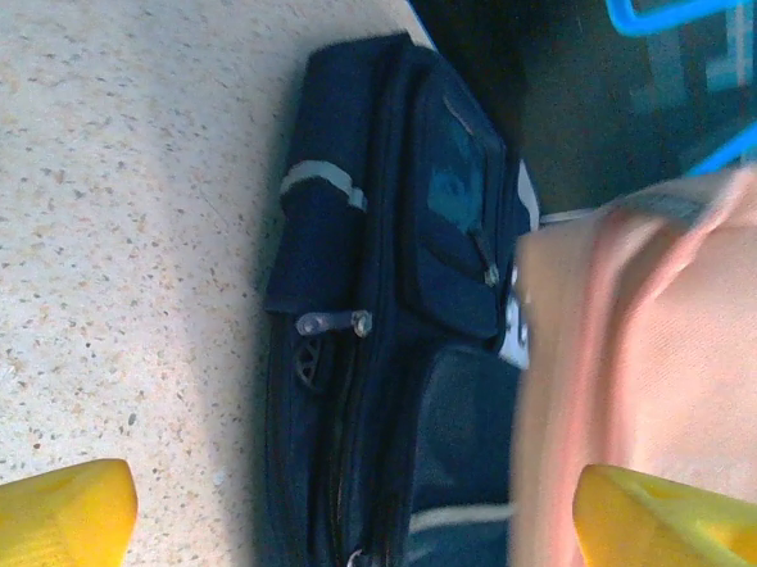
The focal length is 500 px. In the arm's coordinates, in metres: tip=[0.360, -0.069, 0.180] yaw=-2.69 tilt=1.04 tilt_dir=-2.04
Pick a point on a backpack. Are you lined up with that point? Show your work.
Backpack: pixel (390, 391)
Going straight down, the gripper lands at: (9, 412)
Error right in the picture ≈ 0.157 m
Error up in the picture ≈ 0.002 m
Picture right, in the arm's axes = (cos(yaw), sin(yaw)) = (cos(-2.69), sin(-2.69)) = (-0.900, -0.436)
Picture up, in the arm's axes = (-sin(yaw), cos(yaw)) = (0.436, -0.900)
Move = error right × picture right + error up × picture up = 0.157 × (-0.900, -0.436) + 0.002 × (0.436, -0.900) = (-0.140, -0.070) m
New position = tip + move = (0.360, -0.069) + (-0.140, -0.070) = (0.220, -0.139) m
Distance to move = √((-0.140)² + (-0.070)²) = 0.157 m
Lined up (within 0.02 m)? 0.157 ≥ 0.02, so no
